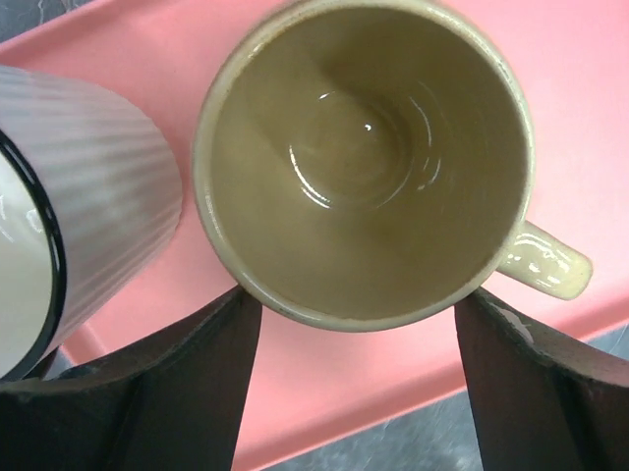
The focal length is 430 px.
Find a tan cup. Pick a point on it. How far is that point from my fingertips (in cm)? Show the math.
Where the fingertips would meet: pixel (355, 289), depth ~ 14.9 cm
Tan cup: pixel (365, 146), depth ~ 17.5 cm
Forward = object depth - fingertip depth = 17.5 - 14.9 = 2.6 cm
Right of the fingertips ~ 0.3 cm
Down from the fingertips ~ -5.6 cm
Total distance = sqrt(forward**2 + right**2 + down**2) = sqrt(2.6**2 + 0.3**2 + (-5.6)**2) = 6.2 cm
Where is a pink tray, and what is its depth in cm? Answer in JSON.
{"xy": [599, 53], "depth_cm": 18.4}
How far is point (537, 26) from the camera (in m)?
0.18
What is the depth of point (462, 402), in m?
0.23
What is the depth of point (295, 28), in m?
0.09
